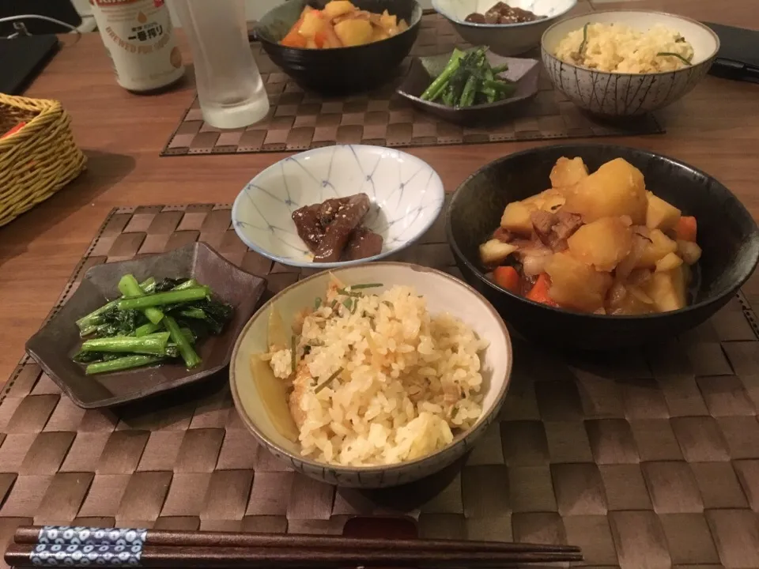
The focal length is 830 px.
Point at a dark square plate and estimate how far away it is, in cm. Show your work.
Position in the image: (147, 378)
Endpoints: (45, 371), (261, 278)
Size in pixels = sqrt((261 - 45)^2 + (371 - 278)^2) = 235 px
Real size ≈ 12.0 cm
Depth = focal length * real size / size in pixels = 830 * 12.0 / 235 = 42.4 cm
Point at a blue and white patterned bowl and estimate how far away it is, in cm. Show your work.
Position in the image: (337, 178)
Endpoints: (232, 214), (442, 186)
Size in pixels = sqrt((442 - 232)^2 + (214 - 186)^2) = 212 px
Real size ≈ 12.8 cm
Depth = focal length * real size / size in pixels = 830 * 12.8 / 212 = 50.1 cm
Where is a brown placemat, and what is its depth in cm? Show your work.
Position in the image: (387, 116)
Endpoints: (181, 120), (651, 116)
Size in pixels = sqrt((651 - 181)^2 + (120 - 116)^2) = 470 px
Real size ≈ 33.9 cm
Depth = focal length * real size / size in pixels = 830 * 33.9 / 470 = 59.9 cm
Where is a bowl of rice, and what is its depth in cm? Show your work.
Position in the image: (371, 374)
Endpoints: (232, 390), (511, 357)
Size in pixels = sqrt((511 - 232)^2 + (390 - 357)^2) = 281 px
Real size ≈ 12.1 cm
Depth = focal length * real size / size in pixels = 830 * 12.1 / 281 = 35.7 cm
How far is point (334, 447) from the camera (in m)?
0.342
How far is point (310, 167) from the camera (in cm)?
51.5
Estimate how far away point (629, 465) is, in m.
0.357
